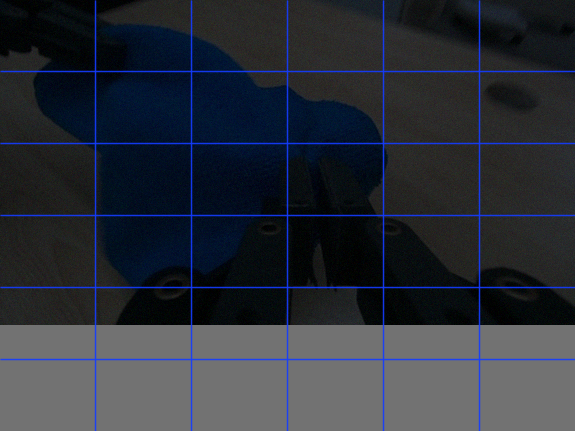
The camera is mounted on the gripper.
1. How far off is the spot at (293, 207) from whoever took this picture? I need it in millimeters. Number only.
70
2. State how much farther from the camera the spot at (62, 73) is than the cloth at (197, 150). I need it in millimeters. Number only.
66
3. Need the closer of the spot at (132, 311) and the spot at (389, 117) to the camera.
spot at (132, 311)
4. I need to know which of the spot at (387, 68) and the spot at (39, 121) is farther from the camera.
spot at (387, 68)
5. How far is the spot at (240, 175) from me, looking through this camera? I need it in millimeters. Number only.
100
